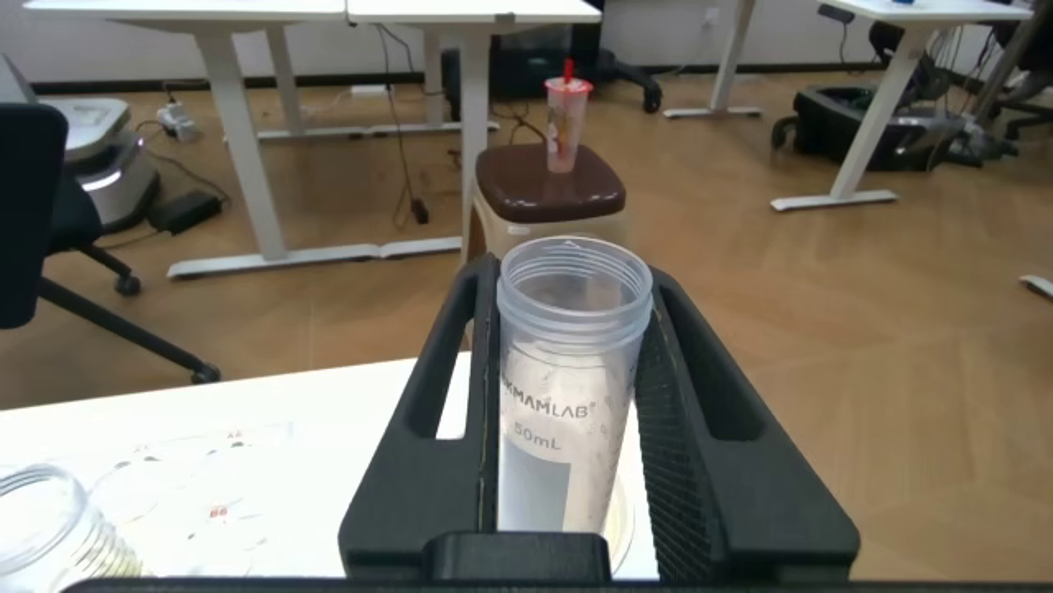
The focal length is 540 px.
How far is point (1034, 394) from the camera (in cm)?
134.7
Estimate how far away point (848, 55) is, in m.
3.444
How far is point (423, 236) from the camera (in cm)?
176.7
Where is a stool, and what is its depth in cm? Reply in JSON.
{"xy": [535, 205], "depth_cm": 103.0}
